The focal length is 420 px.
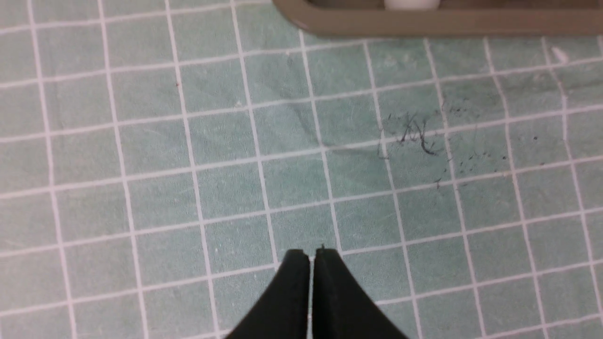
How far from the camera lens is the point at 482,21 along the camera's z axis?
0.24 meters

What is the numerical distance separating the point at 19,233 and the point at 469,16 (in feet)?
1.04

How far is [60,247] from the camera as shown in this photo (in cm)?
29.1

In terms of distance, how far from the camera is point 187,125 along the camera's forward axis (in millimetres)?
307

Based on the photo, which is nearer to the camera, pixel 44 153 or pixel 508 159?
pixel 44 153

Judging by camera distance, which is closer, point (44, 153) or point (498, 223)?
point (44, 153)

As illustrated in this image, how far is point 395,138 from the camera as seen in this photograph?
320 millimetres

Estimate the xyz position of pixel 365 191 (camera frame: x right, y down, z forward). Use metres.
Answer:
(0.045, 0.012, 0.313)

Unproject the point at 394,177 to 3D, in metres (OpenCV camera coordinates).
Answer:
(0.068, 0.002, 0.317)

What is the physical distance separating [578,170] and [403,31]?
0.20 meters

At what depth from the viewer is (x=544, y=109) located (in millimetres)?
334

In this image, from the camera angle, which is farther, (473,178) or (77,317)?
(473,178)

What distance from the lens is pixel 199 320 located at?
296 mm

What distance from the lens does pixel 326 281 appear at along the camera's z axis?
95 mm

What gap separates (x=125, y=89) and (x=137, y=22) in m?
0.05

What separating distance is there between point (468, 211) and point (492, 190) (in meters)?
0.02

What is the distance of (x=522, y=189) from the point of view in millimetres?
326

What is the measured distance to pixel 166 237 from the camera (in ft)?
0.98

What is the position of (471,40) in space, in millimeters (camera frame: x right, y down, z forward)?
(131, -105, 334)

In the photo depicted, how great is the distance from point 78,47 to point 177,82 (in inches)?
2.89

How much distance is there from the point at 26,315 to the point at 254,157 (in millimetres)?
185
